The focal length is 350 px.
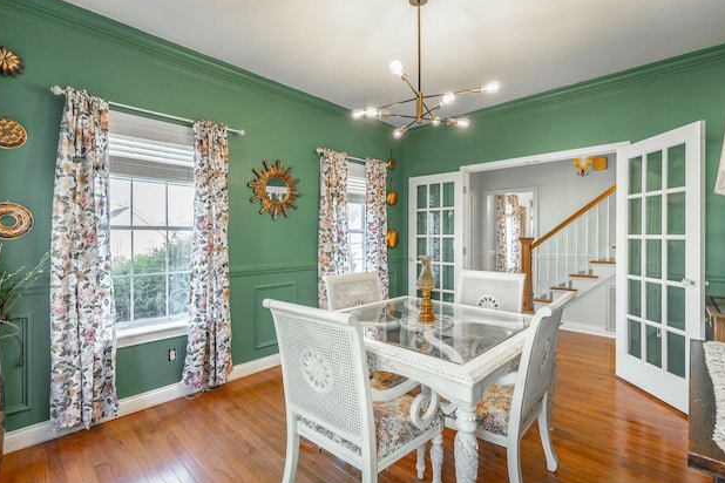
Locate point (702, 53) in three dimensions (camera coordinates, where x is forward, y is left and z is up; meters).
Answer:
(2.74, -2.65, 1.47)

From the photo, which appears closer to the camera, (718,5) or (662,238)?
(718,5)

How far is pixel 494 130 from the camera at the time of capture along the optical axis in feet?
13.0

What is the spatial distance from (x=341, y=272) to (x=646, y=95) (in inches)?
128

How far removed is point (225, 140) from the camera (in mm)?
2941

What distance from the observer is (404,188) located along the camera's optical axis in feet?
15.8

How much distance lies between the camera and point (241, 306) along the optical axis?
10.4 feet

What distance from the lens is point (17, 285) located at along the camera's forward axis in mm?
2045

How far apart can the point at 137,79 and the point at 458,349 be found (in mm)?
2836

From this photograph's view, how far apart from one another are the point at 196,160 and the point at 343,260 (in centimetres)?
179

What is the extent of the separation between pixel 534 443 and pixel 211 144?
310 centimetres

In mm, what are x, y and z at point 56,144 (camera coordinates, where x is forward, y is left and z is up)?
(2244, 1941, 615)

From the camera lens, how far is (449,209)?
4.32 metres

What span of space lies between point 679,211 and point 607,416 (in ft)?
5.12

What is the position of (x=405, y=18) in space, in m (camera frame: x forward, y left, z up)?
(2.32, -0.28, 1.48)

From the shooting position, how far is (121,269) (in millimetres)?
2617

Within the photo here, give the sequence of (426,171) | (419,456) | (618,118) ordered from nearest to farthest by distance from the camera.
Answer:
(419,456) → (618,118) → (426,171)

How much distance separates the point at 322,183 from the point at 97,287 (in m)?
2.15

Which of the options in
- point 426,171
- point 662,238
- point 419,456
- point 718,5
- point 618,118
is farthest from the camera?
point 426,171

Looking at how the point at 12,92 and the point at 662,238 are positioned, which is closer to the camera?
the point at 12,92

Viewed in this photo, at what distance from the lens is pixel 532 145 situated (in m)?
3.72

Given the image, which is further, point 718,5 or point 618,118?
point 618,118

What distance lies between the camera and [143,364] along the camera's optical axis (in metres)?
2.61
